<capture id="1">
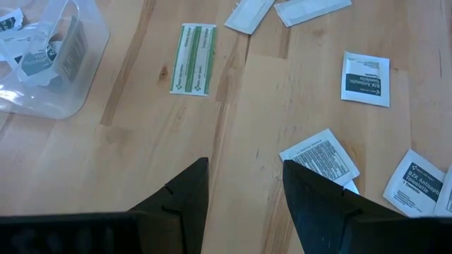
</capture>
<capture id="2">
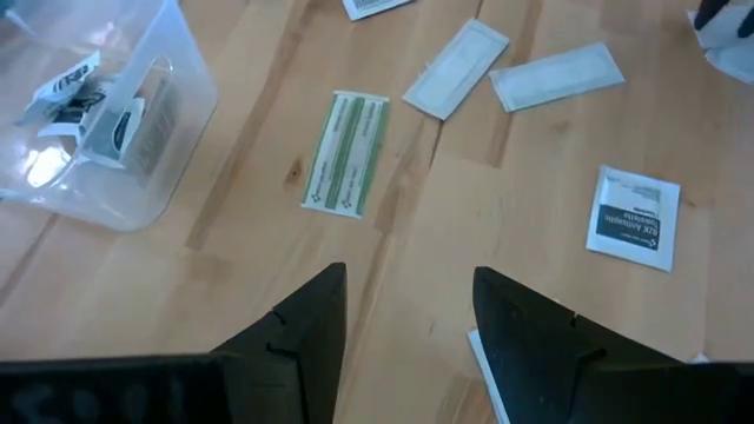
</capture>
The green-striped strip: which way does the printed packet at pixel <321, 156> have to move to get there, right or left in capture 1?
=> Left
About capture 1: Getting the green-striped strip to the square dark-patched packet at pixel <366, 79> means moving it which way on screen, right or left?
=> Right
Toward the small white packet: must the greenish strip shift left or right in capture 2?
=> Right
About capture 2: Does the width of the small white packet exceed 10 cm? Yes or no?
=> No
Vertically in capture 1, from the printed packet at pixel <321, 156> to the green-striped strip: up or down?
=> Up
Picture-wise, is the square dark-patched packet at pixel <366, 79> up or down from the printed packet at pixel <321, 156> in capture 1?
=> Up
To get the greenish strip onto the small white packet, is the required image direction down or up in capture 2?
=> Down
